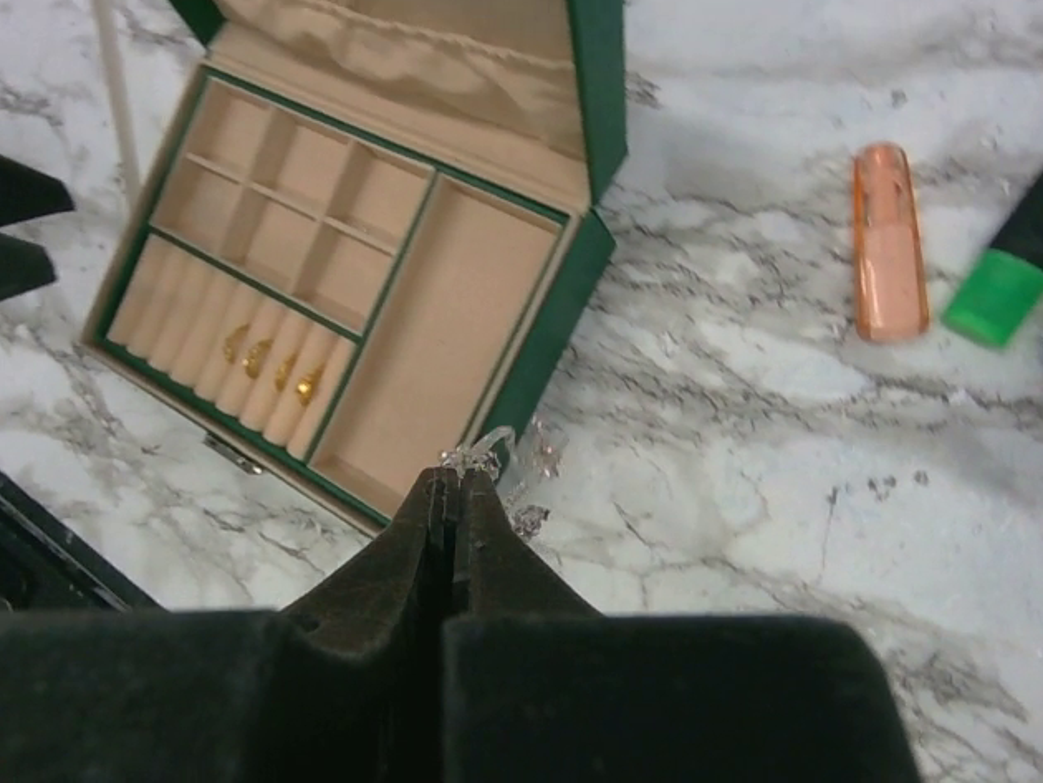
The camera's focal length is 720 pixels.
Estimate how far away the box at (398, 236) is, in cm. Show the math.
Actual size ≈ 23.7 cm
Edge pixels: (149, 177), (595, 284)
Size in the image = √((595 - 149)² + (284 - 177)²) = 459 px
Distance from the camera = focal length × actual size / size in the image = 720 × 23.7 / 459 = 37.2 cm
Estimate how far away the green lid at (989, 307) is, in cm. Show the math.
Actual size ≈ 3.6 cm
Edge pixels: (967, 339), (1023, 260)
Size in the image = √((1023 - 967)² + (339 - 260)²) = 97 px
Distance from the camera = focal length × actual size / size in the image = 720 × 3.6 / 97 = 26.7 cm
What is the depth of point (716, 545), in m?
0.329
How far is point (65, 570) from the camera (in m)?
0.458
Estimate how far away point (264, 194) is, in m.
0.358
